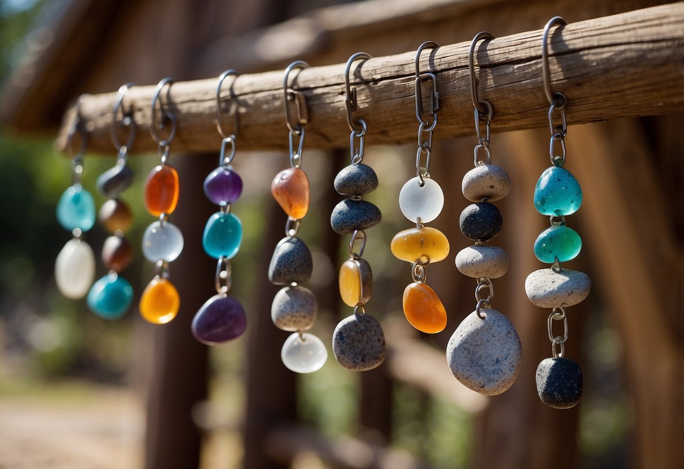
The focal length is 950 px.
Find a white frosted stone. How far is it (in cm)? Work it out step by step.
Location: (556, 288)
Edge pixels: (524, 288), (591, 286)
Size in pixels = √((591 − 524)² + (288 − 286)²) = 67 px
Physical size ≈ 2.8 cm
Depth = focal length × physical size ÷ size in pixels = 950 × 2.8 ÷ 67 = 39.7 cm
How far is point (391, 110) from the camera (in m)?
0.465
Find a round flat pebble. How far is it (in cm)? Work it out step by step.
Location: (485, 353)
Edge pixels: (481, 309), (488, 395)
Size in pixels = √((488 − 481)² + (395 − 309)²) = 86 px
Physical size ≈ 3.7 cm
Depth = focal length × physical size ÷ size in pixels = 950 × 3.7 ÷ 86 = 40.9 cm
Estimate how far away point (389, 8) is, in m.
0.652
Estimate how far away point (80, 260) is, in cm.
61.3
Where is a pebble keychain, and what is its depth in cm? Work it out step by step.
Location: (557, 251)
Edge pixels: (555, 16), (560, 407)
Size in pixels = √((560 − 555)² + (407 − 16)²) = 391 px
Physical size ≈ 16.7 cm
Depth = focal length × physical size ÷ size in pixels = 950 × 16.7 ÷ 391 = 40.6 cm
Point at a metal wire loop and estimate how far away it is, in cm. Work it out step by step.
Location: (473, 79)
Edge pixels: (475, 35), (487, 138)
Size in pixels = √((487 − 475)² + (138 − 35)²) = 104 px
Physical size ≈ 4.7 cm
Depth = focal length × physical size ÷ size in pixels = 950 × 4.7 ÷ 104 = 42.9 cm
